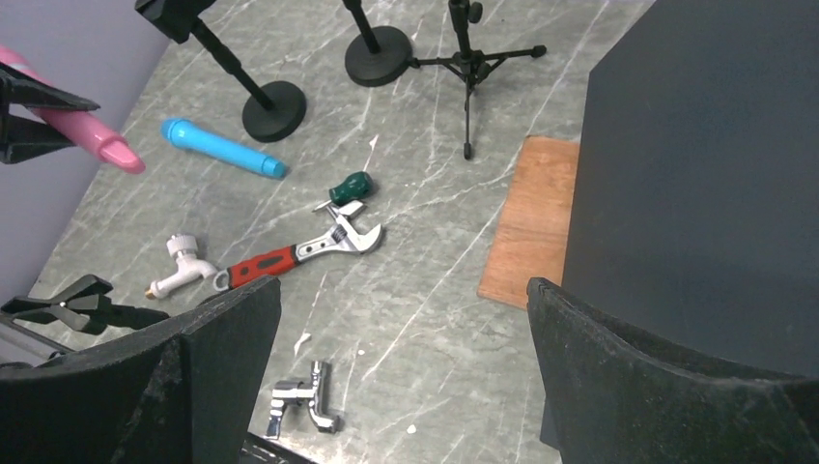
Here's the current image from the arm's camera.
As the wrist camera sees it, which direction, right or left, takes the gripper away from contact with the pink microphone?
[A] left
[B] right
B

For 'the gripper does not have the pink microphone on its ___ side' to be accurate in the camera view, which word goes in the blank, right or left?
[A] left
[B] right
B

